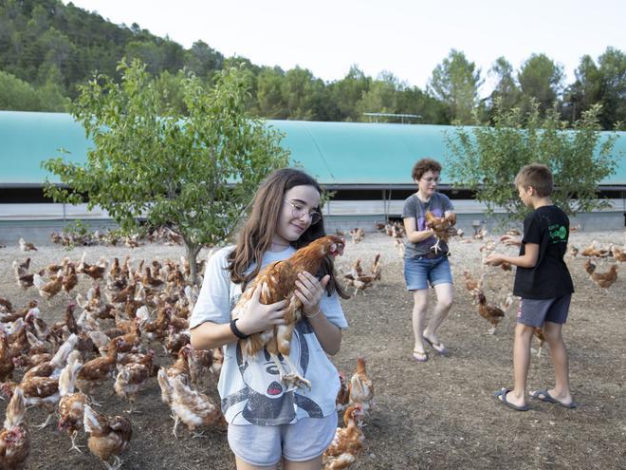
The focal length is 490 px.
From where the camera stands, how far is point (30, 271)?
11.9 metres

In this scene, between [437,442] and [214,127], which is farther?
[214,127]

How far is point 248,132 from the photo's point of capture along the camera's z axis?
7.29m

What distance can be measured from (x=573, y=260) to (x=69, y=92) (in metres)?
62.7

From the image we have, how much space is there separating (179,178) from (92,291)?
2.48 m

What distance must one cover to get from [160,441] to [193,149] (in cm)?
426

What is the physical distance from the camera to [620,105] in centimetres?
6291

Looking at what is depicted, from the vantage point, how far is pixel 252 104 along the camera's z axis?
57.0m

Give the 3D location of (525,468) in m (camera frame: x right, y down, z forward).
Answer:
(1.63, 1.79, 3.88)

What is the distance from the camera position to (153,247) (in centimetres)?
1742

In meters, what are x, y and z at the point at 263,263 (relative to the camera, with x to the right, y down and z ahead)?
(-0.23, 0.13, 2.24)

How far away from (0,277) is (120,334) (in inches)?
281

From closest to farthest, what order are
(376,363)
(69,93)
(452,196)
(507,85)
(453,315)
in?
(376,363) → (453,315) → (452,196) → (69,93) → (507,85)

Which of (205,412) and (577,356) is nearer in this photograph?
(205,412)

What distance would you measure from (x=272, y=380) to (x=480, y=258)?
14.1 metres

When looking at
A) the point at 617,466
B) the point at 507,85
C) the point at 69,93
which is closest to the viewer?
the point at 617,466

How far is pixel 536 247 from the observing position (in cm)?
444

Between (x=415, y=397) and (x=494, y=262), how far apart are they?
1611 millimetres

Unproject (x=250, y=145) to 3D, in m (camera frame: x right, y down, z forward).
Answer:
(-0.95, -1.35, 7.31)

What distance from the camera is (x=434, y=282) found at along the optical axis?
5.69 meters

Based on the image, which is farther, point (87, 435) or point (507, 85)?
point (507, 85)

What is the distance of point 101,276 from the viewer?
9.88 m

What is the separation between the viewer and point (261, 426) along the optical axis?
2.04m
